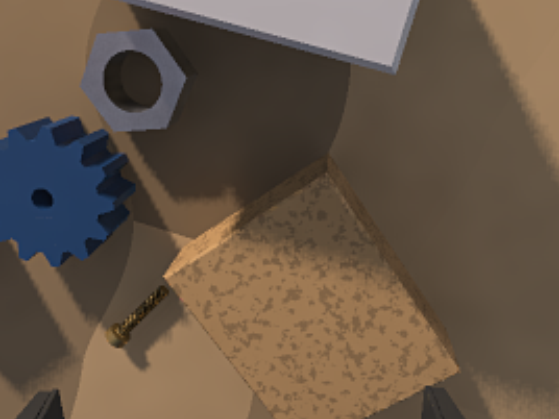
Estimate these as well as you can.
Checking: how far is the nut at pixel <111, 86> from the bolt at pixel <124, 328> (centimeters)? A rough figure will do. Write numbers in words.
Eight centimetres.

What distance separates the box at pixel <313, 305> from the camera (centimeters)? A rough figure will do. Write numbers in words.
Sixteen centimetres.

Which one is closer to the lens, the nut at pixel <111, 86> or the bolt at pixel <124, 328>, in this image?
The nut.

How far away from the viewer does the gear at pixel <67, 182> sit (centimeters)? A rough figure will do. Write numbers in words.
Sixteen centimetres.

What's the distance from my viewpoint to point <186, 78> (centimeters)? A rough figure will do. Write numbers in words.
Sixteen centimetres.

